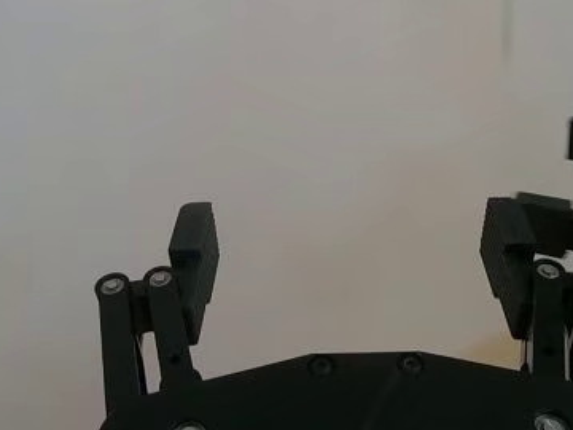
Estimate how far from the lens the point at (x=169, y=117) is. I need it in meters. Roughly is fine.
Around 0.34 meters.

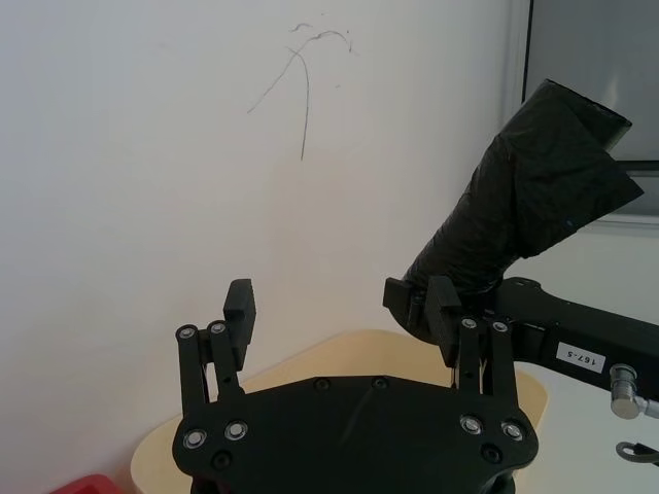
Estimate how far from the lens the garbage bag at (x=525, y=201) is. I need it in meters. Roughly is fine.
Around 0.18 meters.

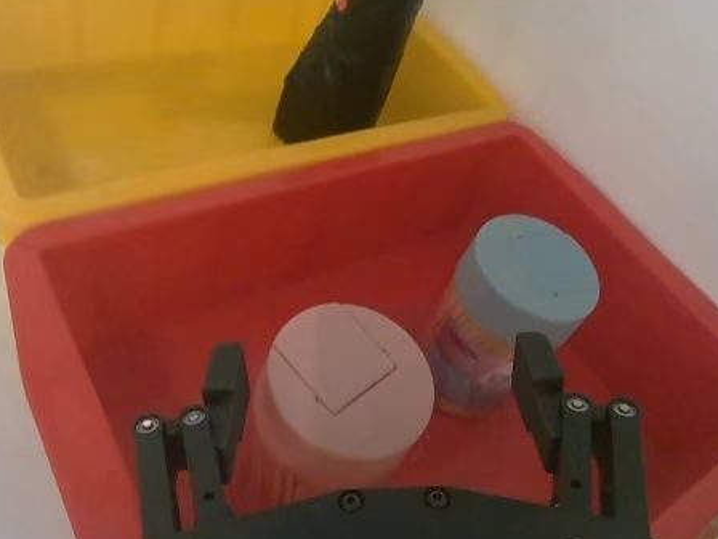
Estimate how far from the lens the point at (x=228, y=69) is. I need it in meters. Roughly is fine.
Around 0.38 meters.

